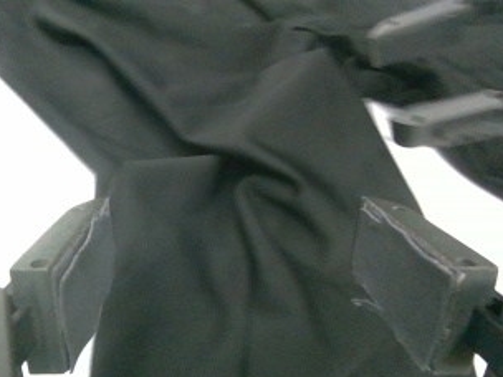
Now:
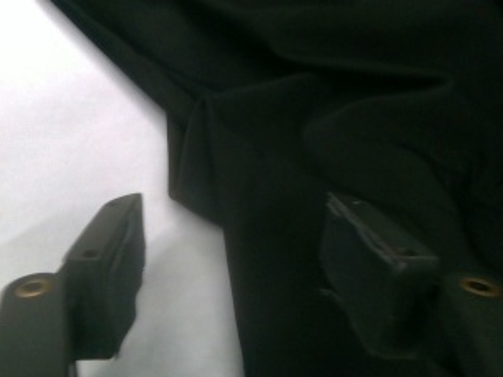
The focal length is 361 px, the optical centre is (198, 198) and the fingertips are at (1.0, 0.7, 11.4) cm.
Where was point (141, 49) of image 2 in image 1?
[70, 116]
